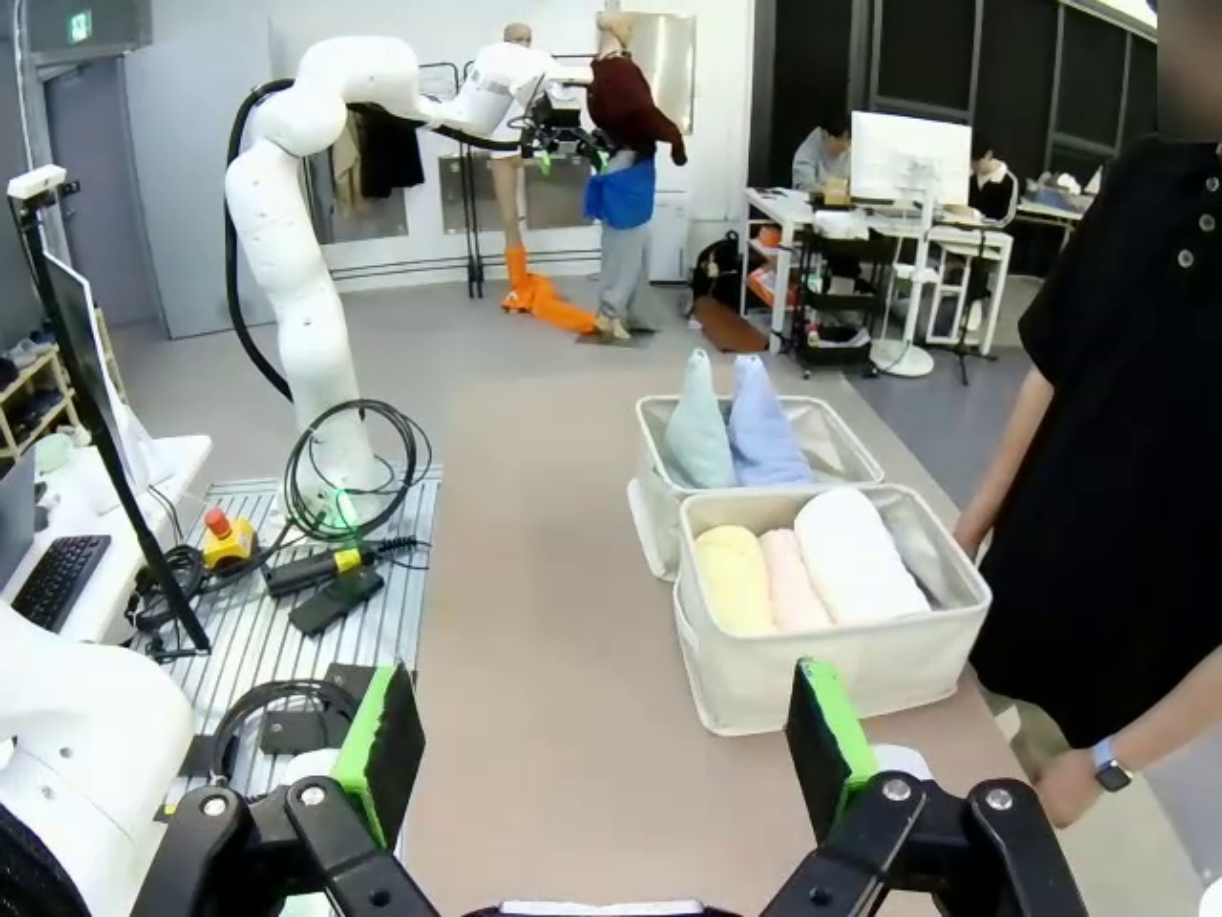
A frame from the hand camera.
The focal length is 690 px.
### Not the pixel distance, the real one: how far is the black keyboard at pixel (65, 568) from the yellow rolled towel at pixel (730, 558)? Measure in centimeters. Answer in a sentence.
The actual distance between the black keyboard at pixel (65, 568) and the yellow rolled towel at pixel (730, 558) is close to 106.3 centimeters.

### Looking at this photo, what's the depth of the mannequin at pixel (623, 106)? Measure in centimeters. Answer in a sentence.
The photo places the mannequin at pixel (623, 106) at a depth of 281.5 centimeters.

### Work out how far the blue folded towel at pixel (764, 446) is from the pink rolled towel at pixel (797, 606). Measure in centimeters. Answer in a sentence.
Taking depth into account, the blue folded towel at pixel (764, 446) and the pink rolled towel at pixel (797, 606) are 23.7 centimeters apart.

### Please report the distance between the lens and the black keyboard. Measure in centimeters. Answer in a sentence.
The camera sees the black keyboard at a depth of 90.1 centimeters.

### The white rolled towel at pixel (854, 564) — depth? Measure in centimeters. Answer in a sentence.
The camera is separated from the white rolled towel at pixel (854, 564) by 65.1 centimeters.

